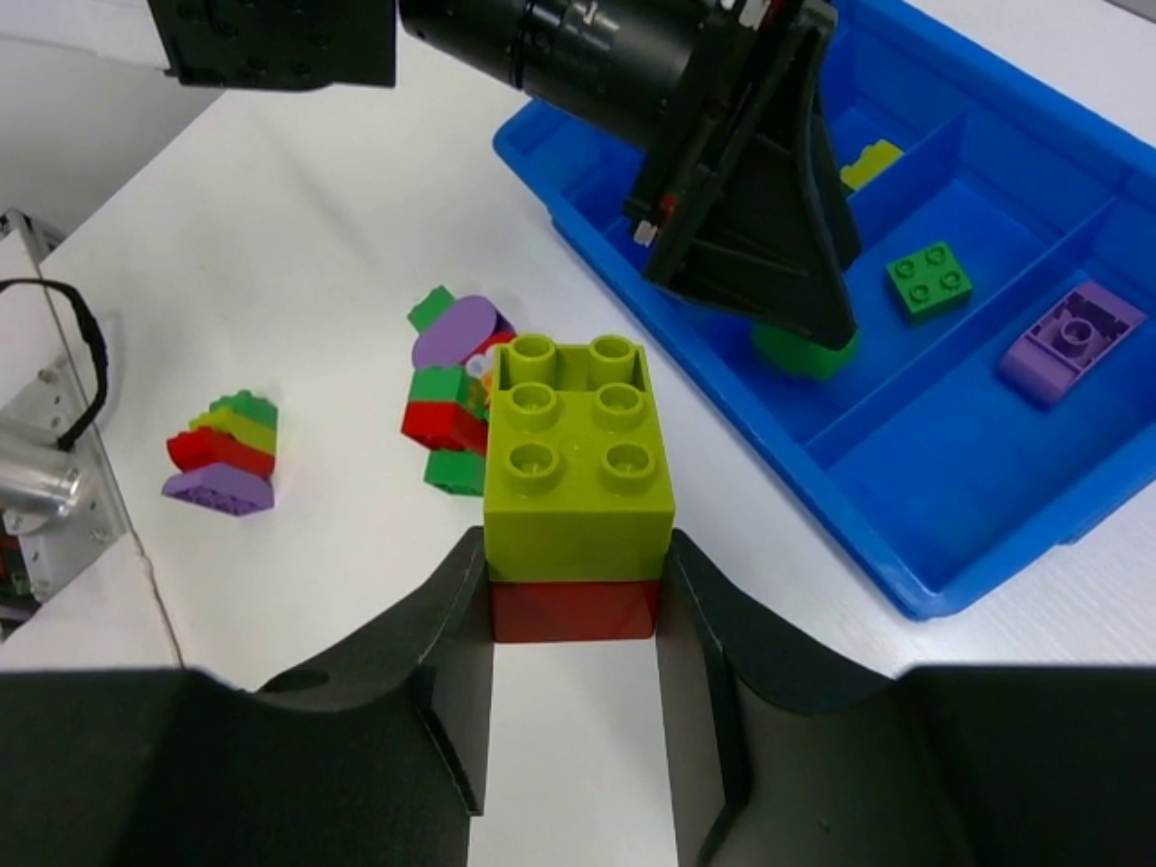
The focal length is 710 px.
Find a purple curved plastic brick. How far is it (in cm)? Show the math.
Location: (226, 488)
Edges: (178, 475), (273, 502)
Size in the image = sqrt((273 - 178)^2 + (502 - 475)^2) = 99 px
Actual size: about 6.2 cm
Distance = focal length * actual size / size in the image = 710 * 6.2 / 99 = 44.5 cm
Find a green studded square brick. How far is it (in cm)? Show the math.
Location: (929, 280)
Edges: (917, 251), (943, 312)
Size in the image = sqrt((943 - 917)^2 + (312 - 251)^2) = 66 px
Actual size: about 3.5 cm
Distance = focal length * actual size / size in the image = 710 * 3.5 / 66 = 37.7 cm
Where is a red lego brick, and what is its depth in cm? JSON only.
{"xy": [616, 609], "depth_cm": 13.6}
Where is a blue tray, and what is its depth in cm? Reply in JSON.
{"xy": [932, 470], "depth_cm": 35.2}
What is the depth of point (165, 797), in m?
0.035
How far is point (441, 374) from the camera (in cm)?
39.8
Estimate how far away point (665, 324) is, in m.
0.336
